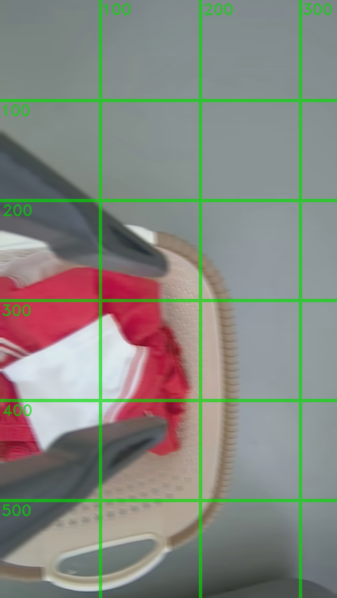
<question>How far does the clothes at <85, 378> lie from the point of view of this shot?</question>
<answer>It's about 32.9 cm away.</answer>
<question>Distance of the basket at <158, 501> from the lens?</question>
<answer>Its depth is about 32.4 cm.</answer>
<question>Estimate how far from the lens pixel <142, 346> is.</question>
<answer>Depth: 33.9 cm.</answer>
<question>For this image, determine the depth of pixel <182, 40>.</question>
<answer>Its depth is about 34.8 cm.</answer>
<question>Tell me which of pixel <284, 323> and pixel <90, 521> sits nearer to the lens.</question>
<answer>Pixel <90, 521>, it seems.</answer>
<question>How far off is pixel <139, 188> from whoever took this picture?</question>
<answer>Approximately 37.0 cm.</answer>
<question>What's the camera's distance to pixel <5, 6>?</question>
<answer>Somewhere near 31.1 cm.</answer>
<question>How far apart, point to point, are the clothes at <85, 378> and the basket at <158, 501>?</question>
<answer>Roughly 13.9 cm in a straight line.</answer>
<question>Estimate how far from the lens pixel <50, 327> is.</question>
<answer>Around 31.6 cm.</answer>
